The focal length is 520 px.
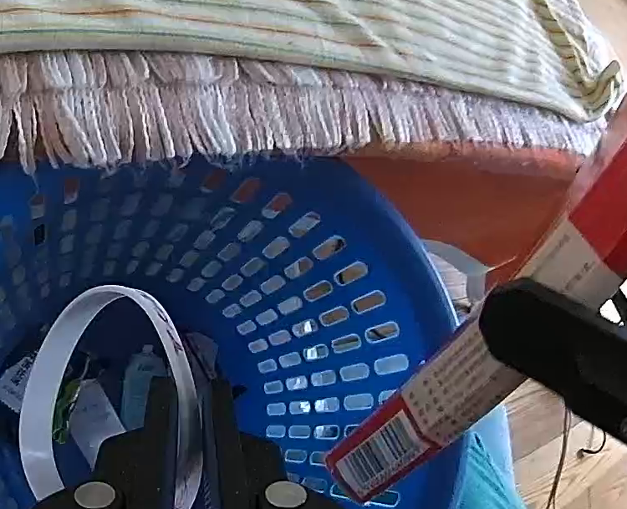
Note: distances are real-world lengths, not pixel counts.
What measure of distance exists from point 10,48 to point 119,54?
0.106 feet

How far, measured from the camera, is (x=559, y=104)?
0.868 ft

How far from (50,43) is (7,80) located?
0.017 m

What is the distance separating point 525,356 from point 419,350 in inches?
6.20

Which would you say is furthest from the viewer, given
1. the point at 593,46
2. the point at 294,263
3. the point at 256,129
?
the point at 593,46

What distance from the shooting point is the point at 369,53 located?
183mm

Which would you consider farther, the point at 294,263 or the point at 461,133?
the point at 294,263

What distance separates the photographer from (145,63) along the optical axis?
0.136m

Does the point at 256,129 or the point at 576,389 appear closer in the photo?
the point at 576,389

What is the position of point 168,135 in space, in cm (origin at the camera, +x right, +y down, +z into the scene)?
(-3.9, -3.3, 13.6)

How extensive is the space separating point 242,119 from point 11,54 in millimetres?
71

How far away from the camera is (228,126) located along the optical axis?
0.148 meters

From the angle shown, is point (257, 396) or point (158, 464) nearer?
point (158, 464)

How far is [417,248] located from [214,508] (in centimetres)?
18.0

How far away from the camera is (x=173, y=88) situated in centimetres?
14.1

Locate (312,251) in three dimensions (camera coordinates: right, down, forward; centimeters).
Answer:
(-0.1, -0.1, 27.8)

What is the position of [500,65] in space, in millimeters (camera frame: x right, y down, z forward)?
(99, -93, 238)

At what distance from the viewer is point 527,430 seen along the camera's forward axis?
2.089ft

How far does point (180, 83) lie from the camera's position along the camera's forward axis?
0.464ft

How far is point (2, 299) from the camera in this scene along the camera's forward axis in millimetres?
242

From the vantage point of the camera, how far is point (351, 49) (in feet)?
0.586

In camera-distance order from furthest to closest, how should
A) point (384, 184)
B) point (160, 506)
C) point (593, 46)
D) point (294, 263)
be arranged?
point (593, 46), point (294, 263), point (384, 184), point (160, 506)
